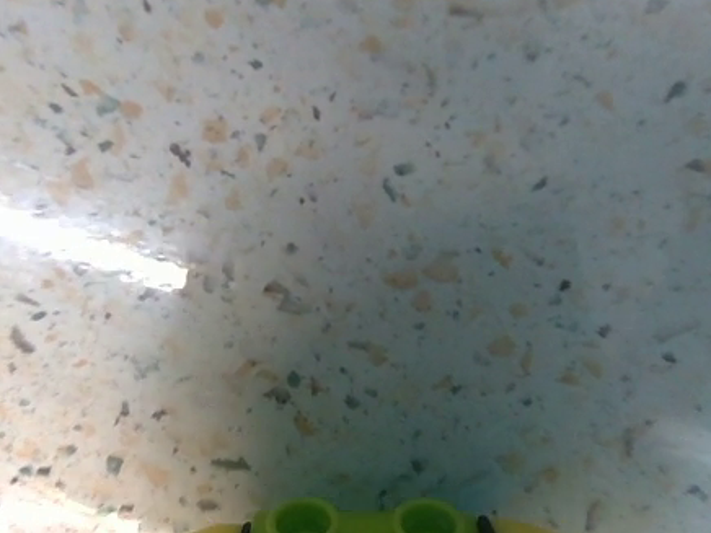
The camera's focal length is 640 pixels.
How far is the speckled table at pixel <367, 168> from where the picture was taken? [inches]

3.0

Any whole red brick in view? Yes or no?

No

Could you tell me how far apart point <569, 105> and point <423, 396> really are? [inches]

1.6

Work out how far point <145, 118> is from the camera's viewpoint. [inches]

3.0

